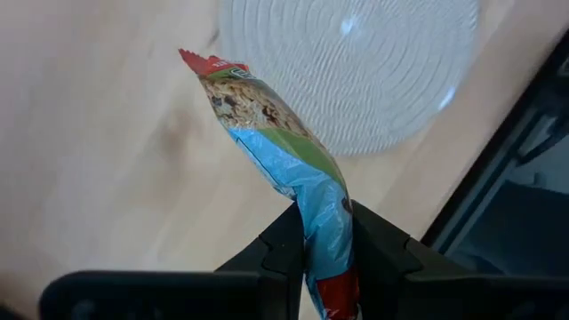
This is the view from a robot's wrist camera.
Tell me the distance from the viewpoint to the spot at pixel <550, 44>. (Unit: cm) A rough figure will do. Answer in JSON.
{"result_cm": 26}
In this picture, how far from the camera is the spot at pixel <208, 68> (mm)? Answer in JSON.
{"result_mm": 107}
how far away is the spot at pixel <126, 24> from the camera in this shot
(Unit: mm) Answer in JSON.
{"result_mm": 237}
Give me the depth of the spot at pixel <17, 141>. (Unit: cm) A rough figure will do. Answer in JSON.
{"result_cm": 24}
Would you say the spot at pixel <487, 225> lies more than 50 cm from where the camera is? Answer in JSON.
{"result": false}
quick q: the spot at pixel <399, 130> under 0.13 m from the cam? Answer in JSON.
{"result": false}
